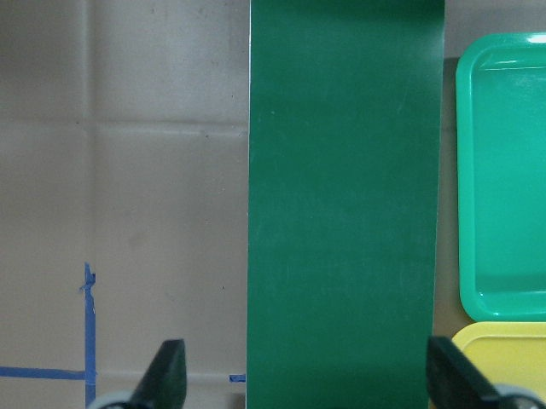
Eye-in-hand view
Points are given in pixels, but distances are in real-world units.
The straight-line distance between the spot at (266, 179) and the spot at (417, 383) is 0.205 m.
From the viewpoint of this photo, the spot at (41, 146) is 0.376 m away.
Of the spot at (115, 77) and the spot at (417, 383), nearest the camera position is the spot at (417, 383).
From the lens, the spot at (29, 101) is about 0.373 m away.
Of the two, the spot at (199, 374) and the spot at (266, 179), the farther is the spot at (199, 374).
